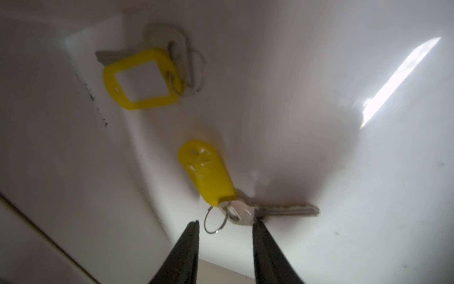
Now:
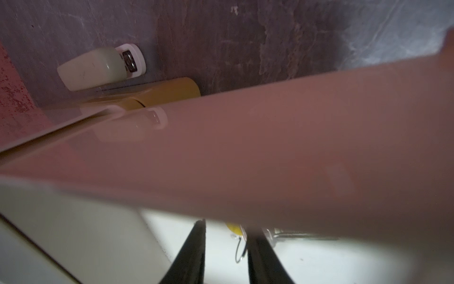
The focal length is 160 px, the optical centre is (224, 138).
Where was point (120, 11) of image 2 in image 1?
out of view
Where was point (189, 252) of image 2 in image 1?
on the gripper
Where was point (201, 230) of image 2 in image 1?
on the gripper
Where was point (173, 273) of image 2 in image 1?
on the gripper
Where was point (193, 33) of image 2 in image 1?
out of view
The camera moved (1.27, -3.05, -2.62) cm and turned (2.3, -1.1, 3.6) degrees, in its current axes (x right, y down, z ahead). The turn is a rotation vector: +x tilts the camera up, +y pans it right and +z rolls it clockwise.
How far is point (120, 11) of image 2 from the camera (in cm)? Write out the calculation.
Same point in image 1: out of view, so can't triangulate
Depth by eye: about 15.3 cm
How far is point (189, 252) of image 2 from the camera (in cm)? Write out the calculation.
Same point in image 1: it moves with the camera, so can't triangulate
Depth by eye: about 6.9 cm
